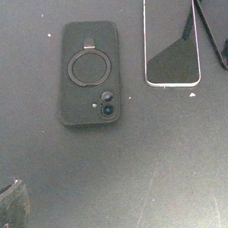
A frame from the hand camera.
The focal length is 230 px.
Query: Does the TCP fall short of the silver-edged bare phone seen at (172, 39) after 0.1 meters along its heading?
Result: yes
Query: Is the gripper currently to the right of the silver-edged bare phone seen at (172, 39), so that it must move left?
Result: no
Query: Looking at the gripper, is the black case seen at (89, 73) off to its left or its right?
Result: left
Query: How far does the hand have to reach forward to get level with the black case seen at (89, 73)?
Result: 21.6 centimeters
